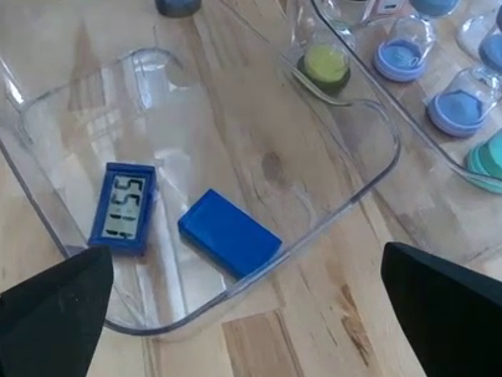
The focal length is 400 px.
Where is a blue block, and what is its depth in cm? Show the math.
Position in the image: (229, 229)
Endpoints: (192, 207), (264, 264)
Size in the image = sqrt((264 - 192)^2 + (264 - 207)^2) = 92 px
Physical size ≈ 6.0 cm
Depth = focal length * physical size / size in the image = 400 * 6.0 / 92 = 26.1 cm
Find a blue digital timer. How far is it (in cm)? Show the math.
Position in the image: (127, 205)
Endpoints: (116, 253), (132, 165)
Size in the image = sqrt((132 - 116)^2 + (253 - 165)^2) = 89 px
Physical size ≈ 6.3 cm
Depth = focal length * physical size / size in the image = 400 * 6.3 / 89 = 28.3 cm
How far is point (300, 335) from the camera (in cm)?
25.0
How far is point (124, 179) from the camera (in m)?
0.279
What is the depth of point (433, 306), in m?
0.086
